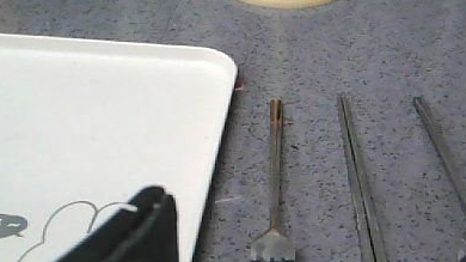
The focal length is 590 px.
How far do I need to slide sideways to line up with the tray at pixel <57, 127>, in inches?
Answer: Left 7.1 in
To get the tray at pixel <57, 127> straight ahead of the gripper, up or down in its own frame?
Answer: Down
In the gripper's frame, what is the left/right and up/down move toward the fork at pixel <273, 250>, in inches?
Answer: Left 1.1 in / down 5.4 in
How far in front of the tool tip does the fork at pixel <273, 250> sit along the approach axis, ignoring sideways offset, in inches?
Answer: Roughly 6.6 in
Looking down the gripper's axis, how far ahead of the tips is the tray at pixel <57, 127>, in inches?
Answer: Roughly 10.3 in
